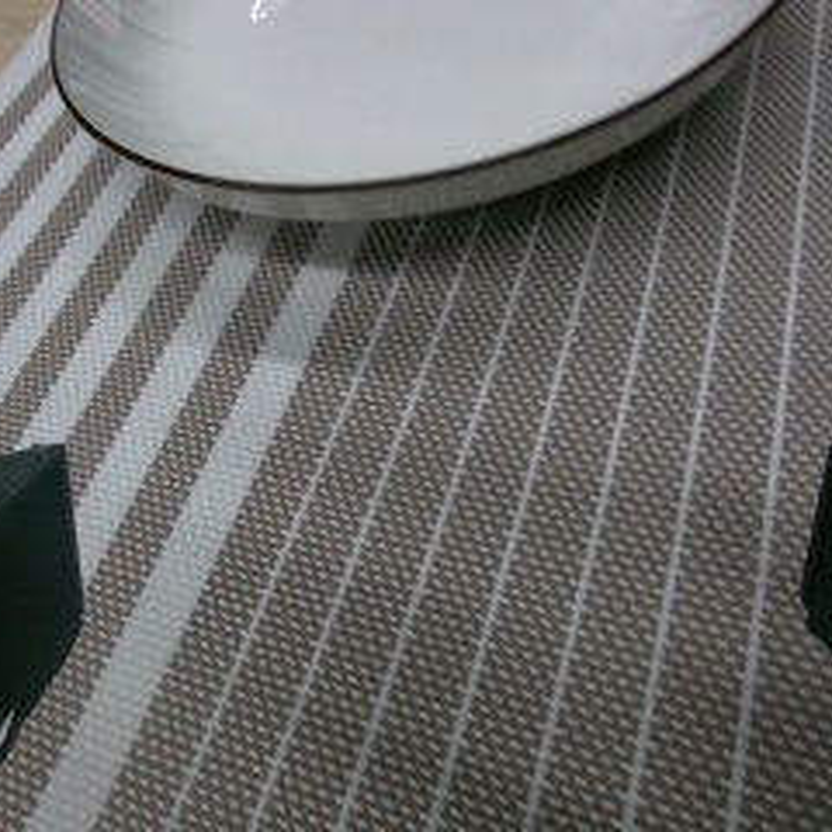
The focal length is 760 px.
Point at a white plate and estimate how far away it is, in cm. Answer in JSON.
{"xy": [310, 109], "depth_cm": 20.3}
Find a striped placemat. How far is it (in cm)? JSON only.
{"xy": [448, 435], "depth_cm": 14.2}
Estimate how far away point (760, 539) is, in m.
0.121
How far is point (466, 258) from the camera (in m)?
0.164
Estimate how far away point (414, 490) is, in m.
0.138
